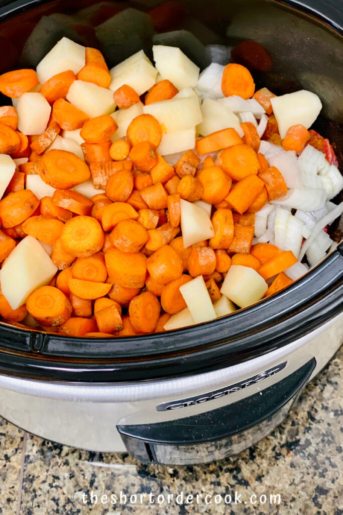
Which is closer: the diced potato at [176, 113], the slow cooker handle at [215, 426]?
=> The slow cooker handle
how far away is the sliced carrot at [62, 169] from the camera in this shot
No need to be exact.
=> Around 50cm
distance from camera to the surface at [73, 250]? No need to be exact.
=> Around 48cm
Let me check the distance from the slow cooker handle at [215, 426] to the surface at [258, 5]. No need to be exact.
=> Around 30cm
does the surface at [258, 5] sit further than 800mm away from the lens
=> Nope
